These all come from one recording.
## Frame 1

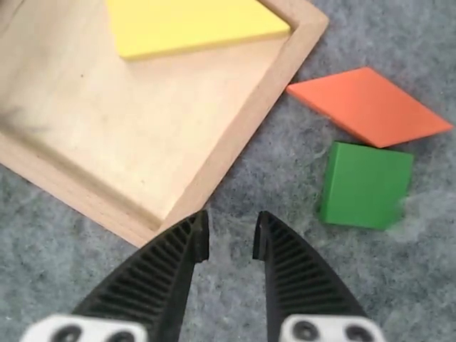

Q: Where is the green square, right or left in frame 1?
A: Right.
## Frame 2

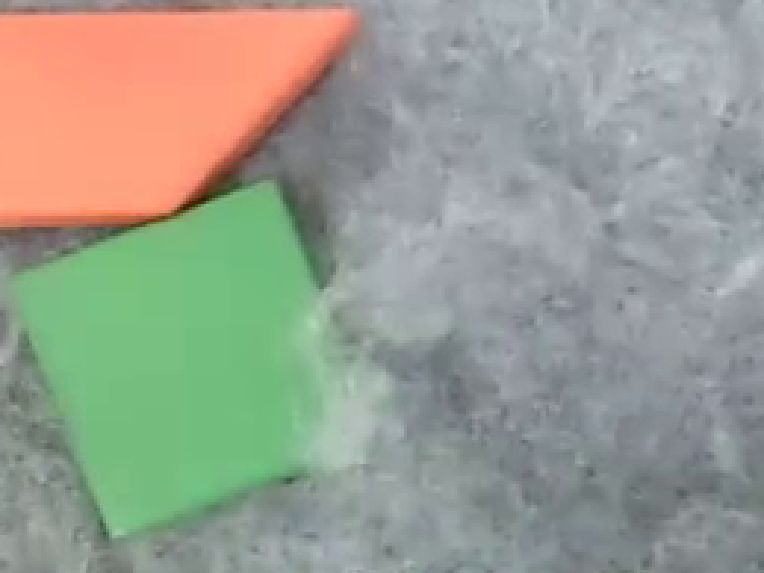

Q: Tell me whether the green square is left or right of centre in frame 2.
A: Left.
